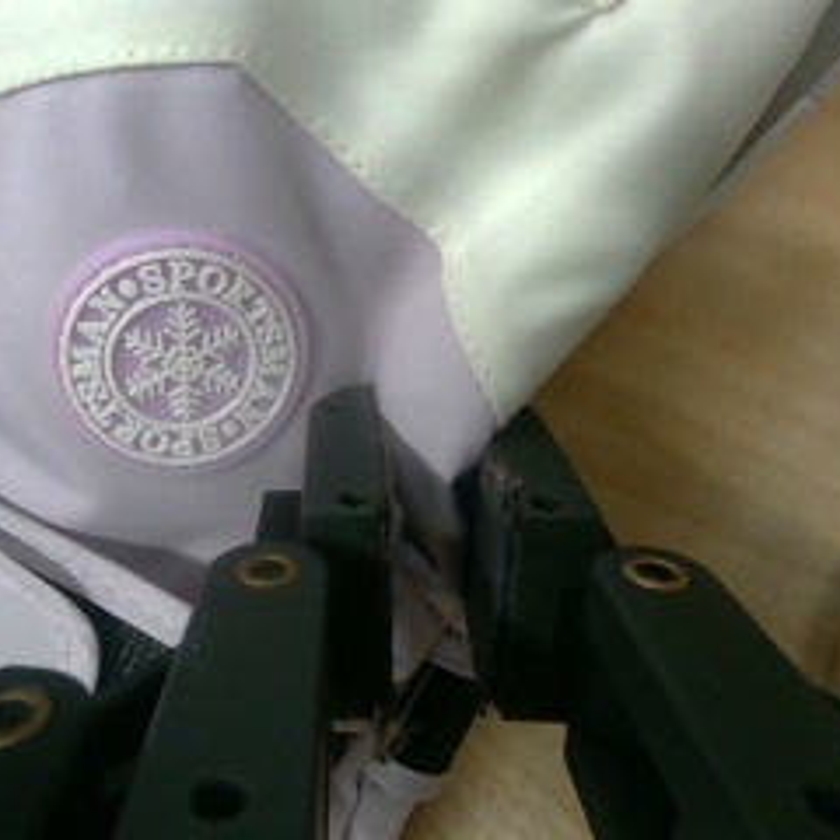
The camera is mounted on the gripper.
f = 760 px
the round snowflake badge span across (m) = 0.025
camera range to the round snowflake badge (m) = 0.084
